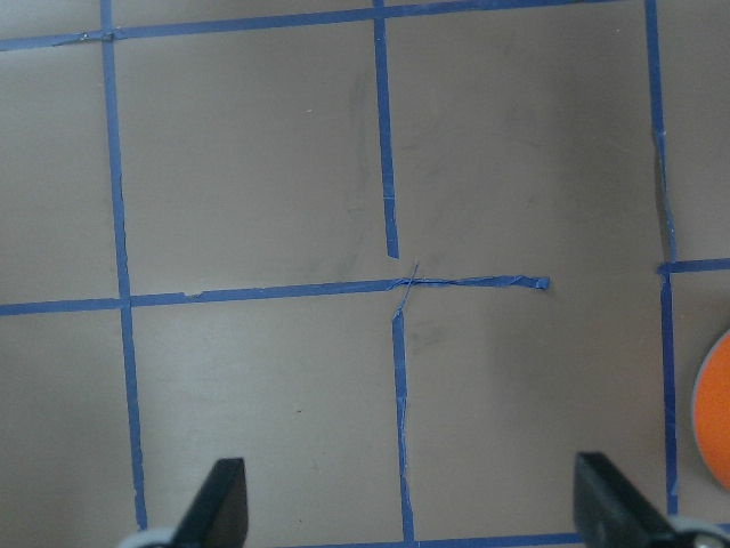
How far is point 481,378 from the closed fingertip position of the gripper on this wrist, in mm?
319

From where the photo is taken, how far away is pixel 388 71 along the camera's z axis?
1.517ft

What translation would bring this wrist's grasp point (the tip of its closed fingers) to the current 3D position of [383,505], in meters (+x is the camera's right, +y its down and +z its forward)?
(0.003, 0.146, 0.310)

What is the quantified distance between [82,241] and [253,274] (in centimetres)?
15.7

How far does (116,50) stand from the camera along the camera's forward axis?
0.469 m

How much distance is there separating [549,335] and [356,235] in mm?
190

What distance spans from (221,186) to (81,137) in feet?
0.439

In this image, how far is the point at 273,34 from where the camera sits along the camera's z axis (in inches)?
18.28

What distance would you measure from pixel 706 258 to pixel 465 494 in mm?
294

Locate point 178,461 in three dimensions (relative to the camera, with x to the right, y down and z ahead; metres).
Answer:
(-0.169, 0.167, 0.475)

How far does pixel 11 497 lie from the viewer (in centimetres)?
48.0

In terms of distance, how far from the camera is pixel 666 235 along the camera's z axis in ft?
1.504

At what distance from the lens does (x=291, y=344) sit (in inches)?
18.50

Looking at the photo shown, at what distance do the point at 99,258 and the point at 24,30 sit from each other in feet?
0.707

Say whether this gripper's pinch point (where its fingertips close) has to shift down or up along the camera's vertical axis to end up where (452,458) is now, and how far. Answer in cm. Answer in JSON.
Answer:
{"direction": "down", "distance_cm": 10.3}

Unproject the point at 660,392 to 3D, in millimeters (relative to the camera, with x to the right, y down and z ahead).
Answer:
(257, 101, 461)

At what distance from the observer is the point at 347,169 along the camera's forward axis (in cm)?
46.5

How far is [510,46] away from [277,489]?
440mm

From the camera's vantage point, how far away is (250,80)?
1.529ft

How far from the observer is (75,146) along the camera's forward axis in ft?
1.547

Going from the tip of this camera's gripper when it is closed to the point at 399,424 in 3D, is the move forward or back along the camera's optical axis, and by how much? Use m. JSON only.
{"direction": "forward", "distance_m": 0.308}

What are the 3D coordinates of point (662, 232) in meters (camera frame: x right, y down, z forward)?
(0.256, -0.038, 0.458)
